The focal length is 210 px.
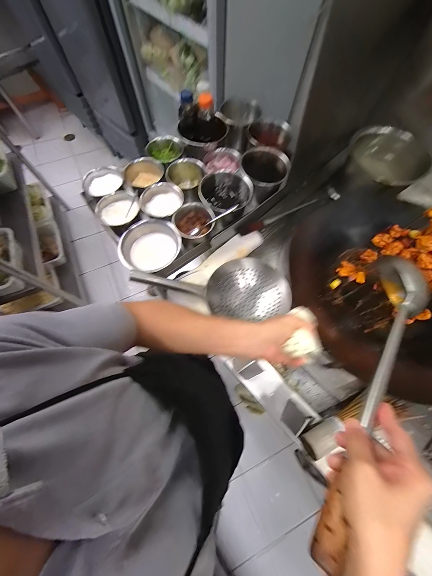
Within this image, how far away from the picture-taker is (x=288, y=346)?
14.09 inches

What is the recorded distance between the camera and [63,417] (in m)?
0.175

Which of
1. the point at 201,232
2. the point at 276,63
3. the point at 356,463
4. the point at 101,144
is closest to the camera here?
the point at 356,463

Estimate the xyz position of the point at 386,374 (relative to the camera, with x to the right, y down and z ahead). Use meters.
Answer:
(0.251, 0.128, 0.315)

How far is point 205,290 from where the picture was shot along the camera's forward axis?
603mm

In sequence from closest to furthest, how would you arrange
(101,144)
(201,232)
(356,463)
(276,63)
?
(356,463)
(201,232)
(276,63)
(101,144)

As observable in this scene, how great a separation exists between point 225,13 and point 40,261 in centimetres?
135.1

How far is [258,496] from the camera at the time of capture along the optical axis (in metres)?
1.056

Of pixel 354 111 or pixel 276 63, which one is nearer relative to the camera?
pixel 354 111

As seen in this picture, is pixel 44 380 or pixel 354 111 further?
pixel 354 111

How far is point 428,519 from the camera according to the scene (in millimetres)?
479

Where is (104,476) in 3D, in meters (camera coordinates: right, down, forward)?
(-0.089, 0.151, 0.172)

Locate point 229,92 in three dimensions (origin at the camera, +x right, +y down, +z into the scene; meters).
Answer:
(0.047, -0.709, 0.775)

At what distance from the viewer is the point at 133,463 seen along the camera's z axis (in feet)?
0.635

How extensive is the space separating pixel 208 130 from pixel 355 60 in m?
0.406

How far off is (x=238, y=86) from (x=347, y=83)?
0.382m

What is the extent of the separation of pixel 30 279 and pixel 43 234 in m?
0.631

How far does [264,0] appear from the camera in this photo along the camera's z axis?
615 millimetres

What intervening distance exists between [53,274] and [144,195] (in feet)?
3.304

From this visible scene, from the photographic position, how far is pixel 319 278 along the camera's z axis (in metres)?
0.543

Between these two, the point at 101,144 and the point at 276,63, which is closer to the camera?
the point at 276,63

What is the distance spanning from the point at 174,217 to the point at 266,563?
57.66 inches

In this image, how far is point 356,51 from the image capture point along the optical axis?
53.2cm
